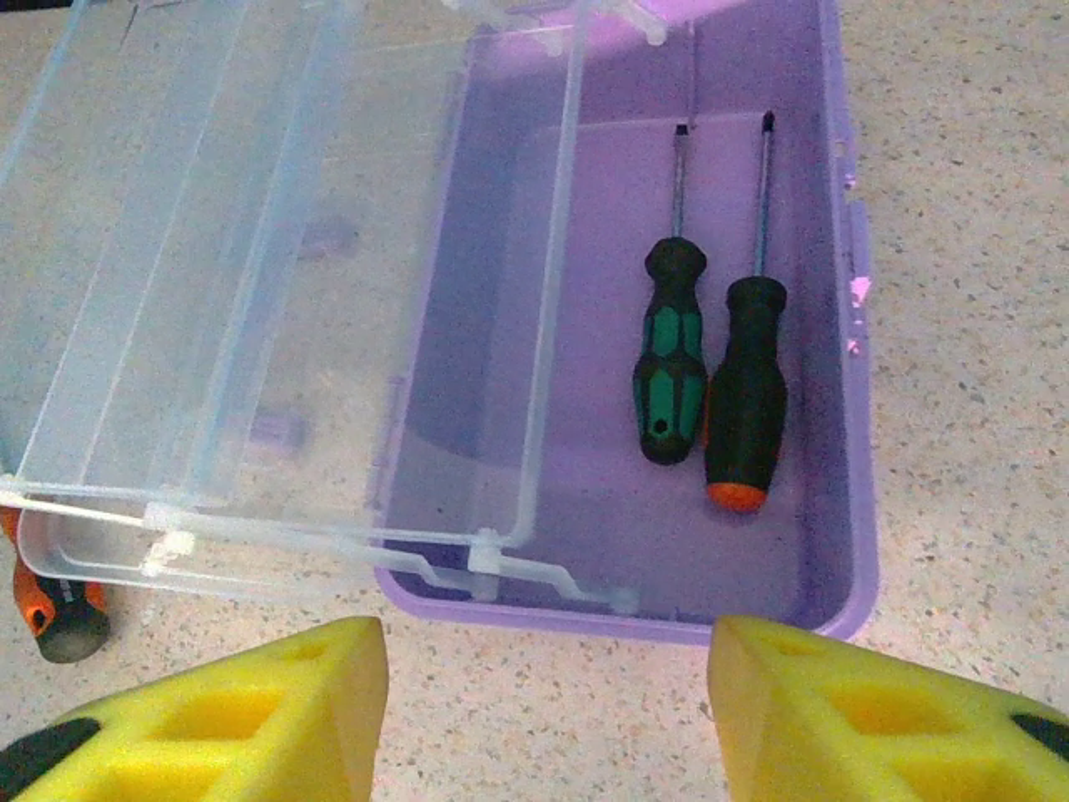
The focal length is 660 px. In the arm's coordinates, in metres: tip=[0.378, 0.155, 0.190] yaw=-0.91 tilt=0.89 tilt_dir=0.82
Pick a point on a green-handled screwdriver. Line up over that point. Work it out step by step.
Green-handled screwdriver: pixel (672, 360)
Where the gripper would land: (636, 676)
Gap right in the picture ≈ 0.025 m
Gap up in the picture ≈ 0.116 m
Picture right, in the arm's axes = (cos(yaw), sin(yaw)) = (cos(-0.91), sin(-0.91)) = (0.614, -0.790)
Picture up, in the arm's axes = (-sin(yaw), cos(yaw)) = (0.790, 0.614)
Move = gap right · picture right + gap up · picture up = 0.025 · (0.614, -0.790) + 0.116 · (0.790, 0.614) = (0.107, 0.051) m
Target = tip + move = (0.378, 0.155) + (0.107, 0.051) = (0.485, 0.206) m
Distance to move = √(0.107² + 0.051²) = 0.119 m
Lined up already (within 0.02 m)? 0.119 ≥ 0.02, so no
